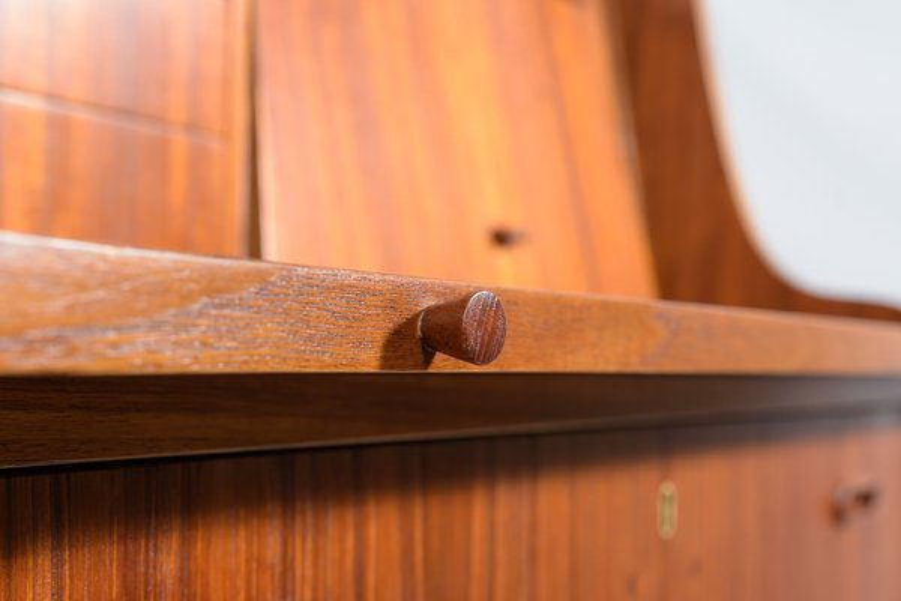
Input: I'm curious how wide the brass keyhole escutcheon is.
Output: Around 0.7 centimeters
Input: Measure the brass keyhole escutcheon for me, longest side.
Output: Around 2.2 centimeters
